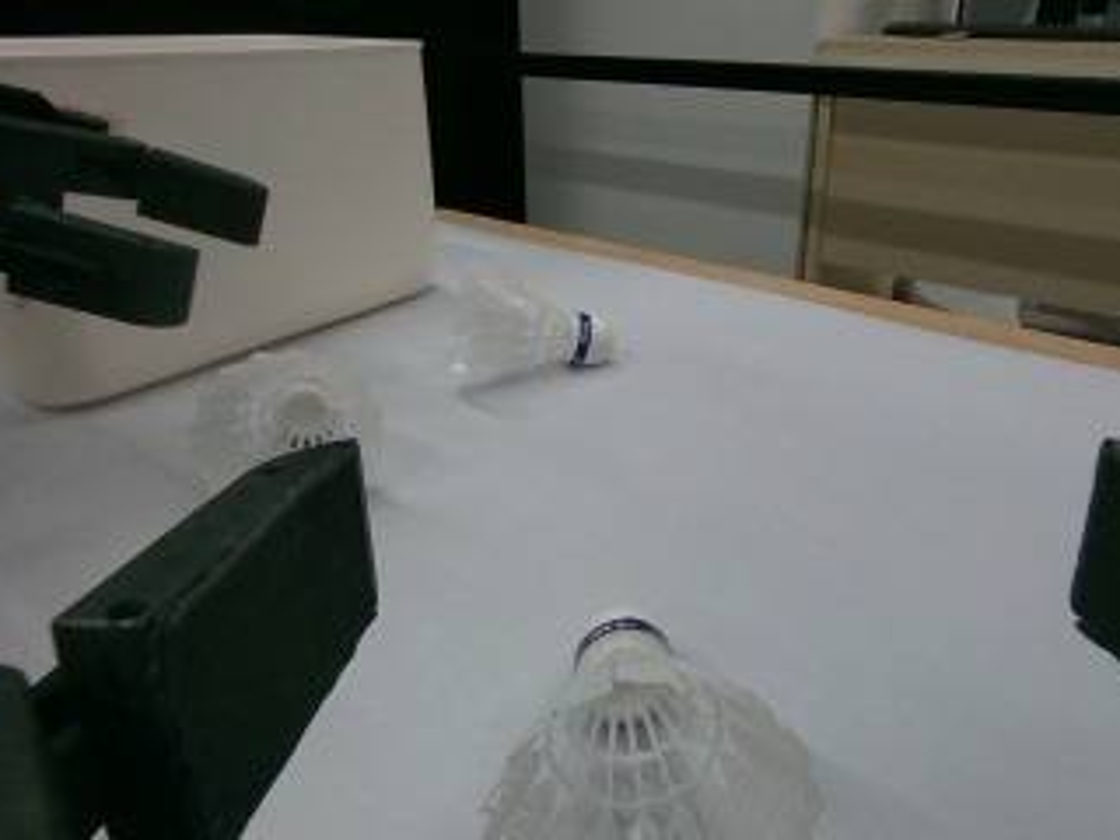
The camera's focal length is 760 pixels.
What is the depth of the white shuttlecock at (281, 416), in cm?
25.9
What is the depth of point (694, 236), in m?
1.694
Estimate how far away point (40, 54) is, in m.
0.289
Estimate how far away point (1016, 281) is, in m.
1.406
